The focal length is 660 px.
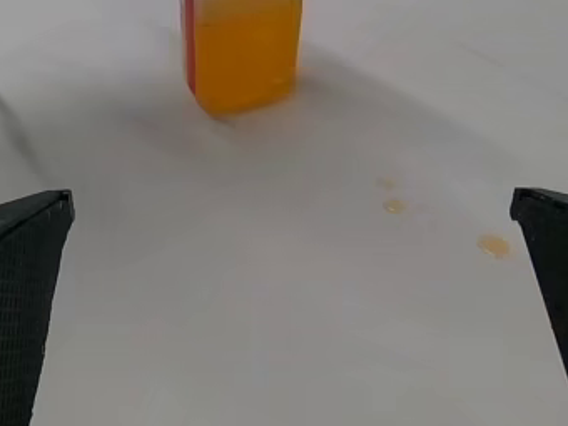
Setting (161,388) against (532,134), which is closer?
(161,388)

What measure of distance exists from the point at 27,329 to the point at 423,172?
0.781 ft

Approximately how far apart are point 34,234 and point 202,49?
9.39 inches

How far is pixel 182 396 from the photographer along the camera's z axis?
8.36 inches

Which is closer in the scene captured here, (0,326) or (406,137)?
(0,326)

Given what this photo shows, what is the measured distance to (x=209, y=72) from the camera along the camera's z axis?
0.317 metres

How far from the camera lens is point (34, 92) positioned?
13.74 inches

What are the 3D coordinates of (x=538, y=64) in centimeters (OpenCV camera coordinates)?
(14.1, -8.3, 36.9)

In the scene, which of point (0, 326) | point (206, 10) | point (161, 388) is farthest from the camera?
point (206, 10)

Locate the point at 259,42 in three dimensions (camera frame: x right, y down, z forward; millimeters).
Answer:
(-12, -83, 315)

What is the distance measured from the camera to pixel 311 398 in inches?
8.39

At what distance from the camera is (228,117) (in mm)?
331

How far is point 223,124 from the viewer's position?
0.327 meters

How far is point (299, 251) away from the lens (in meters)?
0.261

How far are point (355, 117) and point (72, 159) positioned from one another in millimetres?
140

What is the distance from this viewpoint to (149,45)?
1.276ft

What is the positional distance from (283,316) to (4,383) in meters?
0.168

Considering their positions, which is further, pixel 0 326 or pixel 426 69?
pixel 426 69

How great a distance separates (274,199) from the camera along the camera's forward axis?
0.285 m

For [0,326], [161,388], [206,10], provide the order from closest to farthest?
[0,326]
[161,388]
[206,10]

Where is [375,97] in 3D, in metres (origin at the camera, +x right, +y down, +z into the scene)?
(0.047, -0.061, 0.346)

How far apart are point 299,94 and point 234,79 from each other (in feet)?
0.136

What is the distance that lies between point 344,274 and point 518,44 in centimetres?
21.4
